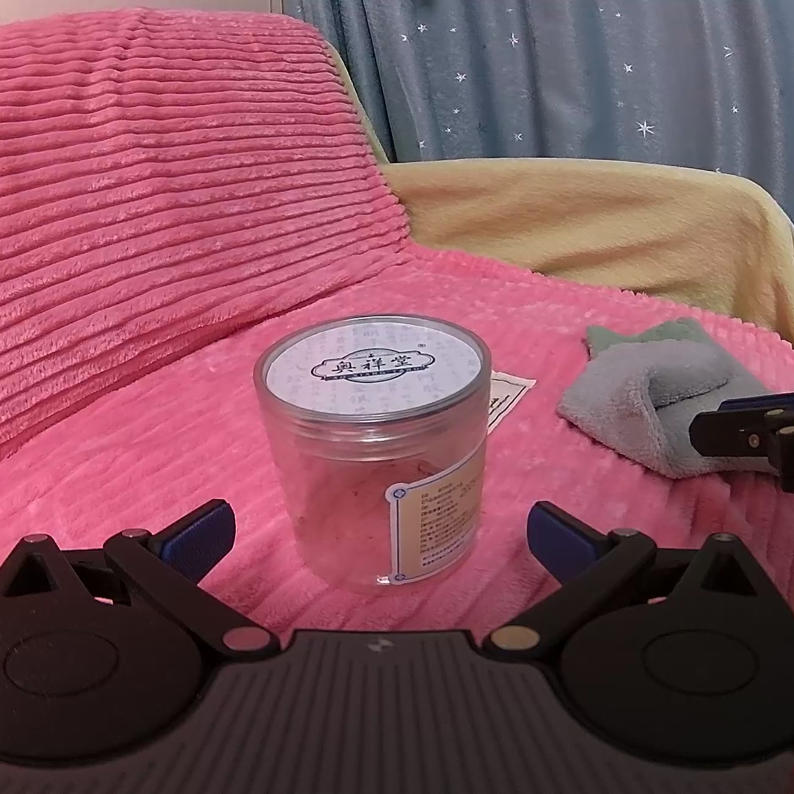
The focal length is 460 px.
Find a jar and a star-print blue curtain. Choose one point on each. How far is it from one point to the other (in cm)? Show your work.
Jar: pixel (376, 452), depth ≈ 13.6 cm
Star-print blue curtain: pixel (625, 80), depth ≈ 50.3 cm
Gap in the image plane ≈ 63.6 cm
Depth gap = 50.3 − 13.6 = 36.7 cm
Straight-line distance = √(gap in the image plane² + depth gap²) = √(63.6² + 36.7²) = 73.4 cm
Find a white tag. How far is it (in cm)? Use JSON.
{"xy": [510, 397], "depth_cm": 28.6}
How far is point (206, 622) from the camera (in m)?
0.065
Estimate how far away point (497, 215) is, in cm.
53.8
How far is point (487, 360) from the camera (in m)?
0.163
